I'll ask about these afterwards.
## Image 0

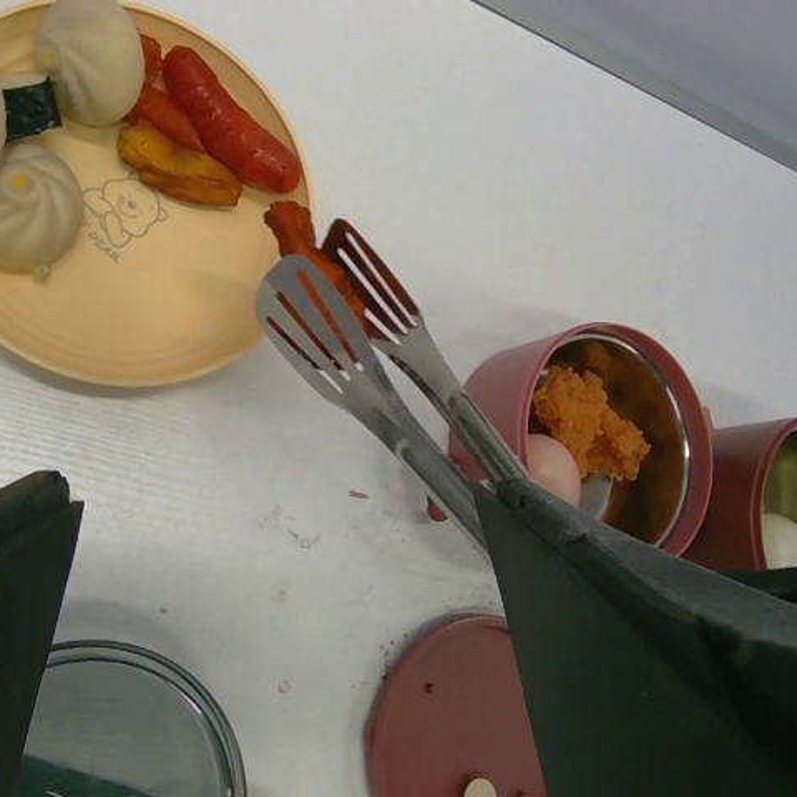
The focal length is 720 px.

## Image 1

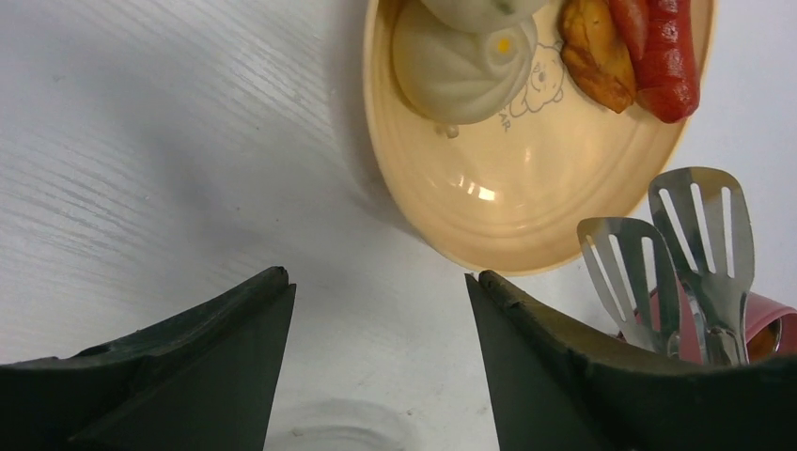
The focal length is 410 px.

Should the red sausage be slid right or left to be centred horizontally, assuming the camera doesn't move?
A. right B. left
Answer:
B
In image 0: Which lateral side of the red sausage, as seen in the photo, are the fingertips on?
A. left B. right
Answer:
B
